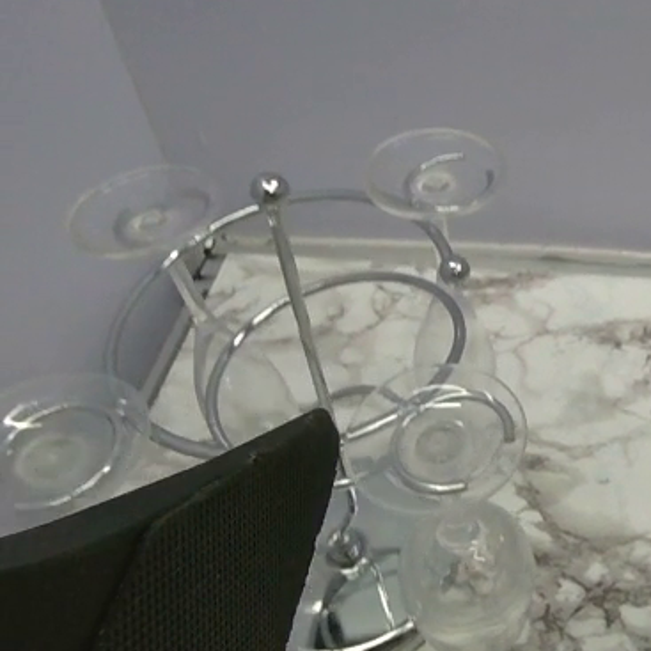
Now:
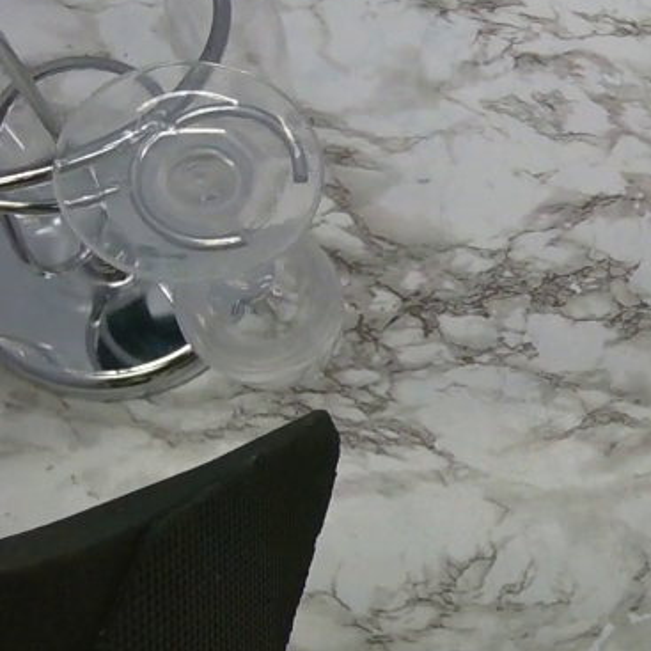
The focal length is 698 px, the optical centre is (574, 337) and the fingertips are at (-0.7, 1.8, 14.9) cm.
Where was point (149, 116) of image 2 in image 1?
[410, 402]
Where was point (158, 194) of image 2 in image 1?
[409, 456]
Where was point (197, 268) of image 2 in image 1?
[422, 530]
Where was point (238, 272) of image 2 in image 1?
[452, 534]
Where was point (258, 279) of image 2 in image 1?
[466, 542]
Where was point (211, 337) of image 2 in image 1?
[424, 600]
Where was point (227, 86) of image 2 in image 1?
[460, 380]
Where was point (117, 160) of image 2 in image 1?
[382, 438]
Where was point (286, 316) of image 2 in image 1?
[483, 590]
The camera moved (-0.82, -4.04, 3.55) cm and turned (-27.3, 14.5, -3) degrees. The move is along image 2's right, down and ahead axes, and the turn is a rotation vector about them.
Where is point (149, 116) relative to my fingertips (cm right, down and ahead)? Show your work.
Same point in image 1: (410, 402)
Lens distortion: small
With the camera's turn undone = (410, 402) rotated by (27.3, -14.5, 3) degrees = (187, 25)
Parallax in y = 25 - 116 = -91 px
Pixels from centre = 25 - 337 = -312 px
Depth = (focal length * move down - pixels from centre * move ahead) / parallax = (698 * (-4.04) - (-312) * 3.55) / (-91) = (-2819.92 - (-1107.6)) / (-91) = -1712.32 / (-91) = 18.8 cm
Right of the camera ~ -11.6 cm
Down from the camera ~ -6.0 cm
From the fingertips = (right, down, depth) - fingertips = (-11.6, -6.0, 18.8) - (-0.7, 1.8, 14.9) = (-10.9, -7.8, 3.9) cm
Between the fingers? no
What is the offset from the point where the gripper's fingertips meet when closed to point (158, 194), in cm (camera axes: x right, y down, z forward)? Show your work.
Same point in image 1: (409, 456)
Lens distortion: small
With the camera's turn undone = (409, 456) rotated by (27.3, -14.5, 3) degrees = (194, 92)
Parallax in y = 92 - 194 = -102 px
Pixels from centre = 92 - 337 = -245 px
Depth = (focal length * move down - pixels from centre * move ahead) / parallax = (698 * (-4.04) - (-245) * 3.55) / (-102) = (-2819.92 - (-869.75)) / (-102) = -1950.17 / (-102) = 19.1 cm
Right of the camera = (x - centre x) * depth / focal length = (158 - 574) * 19.1 / 698 = -11.4 cm
Down from the camera = (y - centre y) * depth / focal length = (194 - 337) * 19.1 / 698 = -3.9 cm
From the fingertips = (right, down, depth) - fingertips = (-11.4, -3.9, 19.1) - (-0.7, 1.8, 14.9) = (-10.7, -5.7, 4.2) cm
Between the fingers? no
